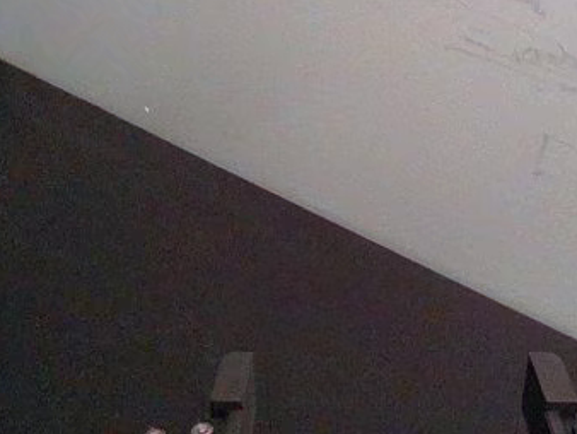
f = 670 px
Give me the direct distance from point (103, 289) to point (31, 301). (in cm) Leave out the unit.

3

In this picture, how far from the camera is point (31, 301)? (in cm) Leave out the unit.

32

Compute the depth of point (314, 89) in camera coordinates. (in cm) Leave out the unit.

43

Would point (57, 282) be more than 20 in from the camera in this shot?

No

